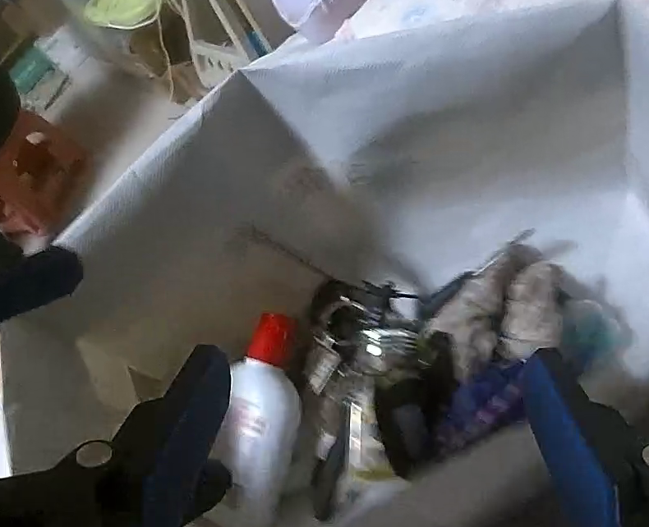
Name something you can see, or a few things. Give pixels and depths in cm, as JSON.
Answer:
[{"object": "bottle", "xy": [259, 434], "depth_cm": 26.2}]

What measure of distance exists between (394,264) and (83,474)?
25.2 centimetres

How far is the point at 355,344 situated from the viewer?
0.283 m

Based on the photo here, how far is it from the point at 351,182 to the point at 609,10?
0.526 ft

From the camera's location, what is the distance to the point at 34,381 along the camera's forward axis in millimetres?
223

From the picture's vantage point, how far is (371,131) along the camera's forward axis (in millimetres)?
240

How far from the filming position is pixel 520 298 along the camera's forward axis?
0.258 m

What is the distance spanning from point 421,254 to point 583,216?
9.9 cm

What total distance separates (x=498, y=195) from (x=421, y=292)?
2.99 inches

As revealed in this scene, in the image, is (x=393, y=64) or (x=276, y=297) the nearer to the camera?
(x=393, y=64)

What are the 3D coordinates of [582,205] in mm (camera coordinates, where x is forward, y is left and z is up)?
(257, -145, 31)

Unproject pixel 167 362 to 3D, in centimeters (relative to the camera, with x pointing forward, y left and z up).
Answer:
(31.2, 10.2, -6.5)

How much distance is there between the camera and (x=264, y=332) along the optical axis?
29.3 cm

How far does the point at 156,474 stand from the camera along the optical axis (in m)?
0.074

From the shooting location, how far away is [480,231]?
0.279 metres

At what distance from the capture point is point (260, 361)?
0.281 m

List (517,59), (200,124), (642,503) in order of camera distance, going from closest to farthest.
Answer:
(642,503) < (517,59) < (200,124)
